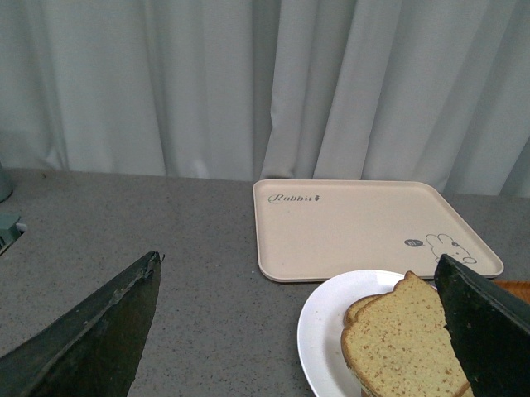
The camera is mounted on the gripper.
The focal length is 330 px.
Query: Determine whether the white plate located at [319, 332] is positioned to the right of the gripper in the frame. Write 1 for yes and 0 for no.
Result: 1
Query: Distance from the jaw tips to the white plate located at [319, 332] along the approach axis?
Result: Close to 17.2 cm.
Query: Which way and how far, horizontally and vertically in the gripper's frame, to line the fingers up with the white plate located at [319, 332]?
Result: Shift 5.2 cm to the right and 24.7 cm down.
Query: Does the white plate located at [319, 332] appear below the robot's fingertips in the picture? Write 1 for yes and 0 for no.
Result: 1.
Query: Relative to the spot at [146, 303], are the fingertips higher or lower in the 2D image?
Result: The fingertips are higher in the 2D image.
